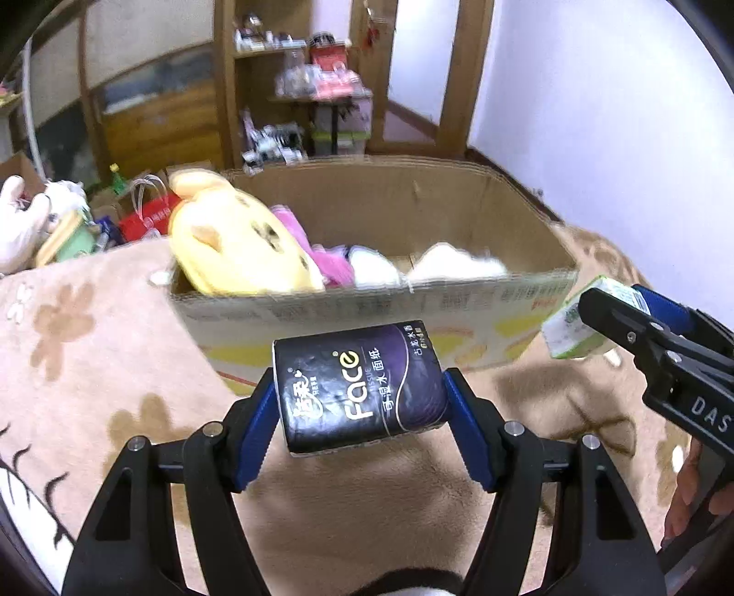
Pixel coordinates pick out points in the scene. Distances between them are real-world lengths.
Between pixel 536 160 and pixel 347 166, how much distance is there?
5.186 feet

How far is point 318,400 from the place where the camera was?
0.09m

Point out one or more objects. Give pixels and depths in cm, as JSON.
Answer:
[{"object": "dark tissue pack", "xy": [360, 385], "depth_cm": 9.7}, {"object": "toy-filled cardboard box", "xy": [459, 216], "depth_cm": 28.3}]

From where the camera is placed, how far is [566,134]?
0.98 meters

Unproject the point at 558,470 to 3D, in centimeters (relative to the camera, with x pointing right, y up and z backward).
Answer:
(5.7, -5.0, -5.7)

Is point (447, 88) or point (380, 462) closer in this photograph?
point (380, 462)

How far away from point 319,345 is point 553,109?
169.8 cm

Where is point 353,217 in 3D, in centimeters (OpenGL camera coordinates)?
(-1.0, 8.0, -27.1)

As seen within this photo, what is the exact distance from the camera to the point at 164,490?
53 mm

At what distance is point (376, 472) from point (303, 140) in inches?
57.72

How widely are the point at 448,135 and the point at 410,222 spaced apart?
1.89 m

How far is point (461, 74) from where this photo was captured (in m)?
1.36

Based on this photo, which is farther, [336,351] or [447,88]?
[447,88]

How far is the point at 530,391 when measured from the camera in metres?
0.19

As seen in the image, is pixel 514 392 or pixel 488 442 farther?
pixel 514 392

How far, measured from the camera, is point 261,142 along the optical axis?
39.75 inches

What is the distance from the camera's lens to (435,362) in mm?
105

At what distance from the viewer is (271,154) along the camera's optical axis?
101.1 cm
